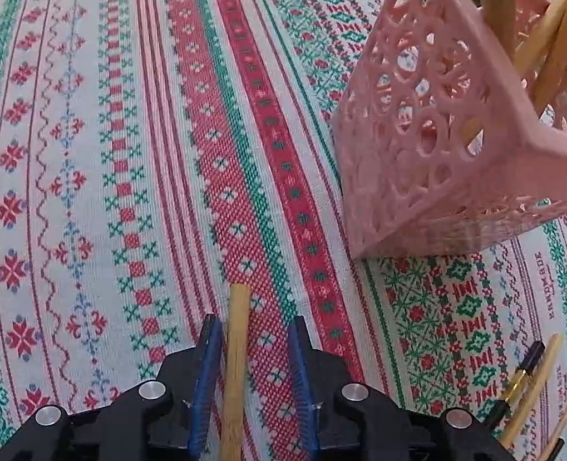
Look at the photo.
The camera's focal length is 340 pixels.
Q1. Find the depth of the pink basket located at column 442, row 147.
A1. Roughly 3.0 inches from the viewpoint.

Q2. Given the surface at column 353, row 163 and the surface at column 519, row 153, return the one closer to the camera.
A2. It's the surface at column 519, row 153.

Q3. I need to know if the surface at column 362, row 428 is closer than 6 inches to the camera. Answer yes or no.
A3. Yes.

Q4. So how far away from us is the surface at column 177, row 253 in this picture?
A4. 5.0 inches.

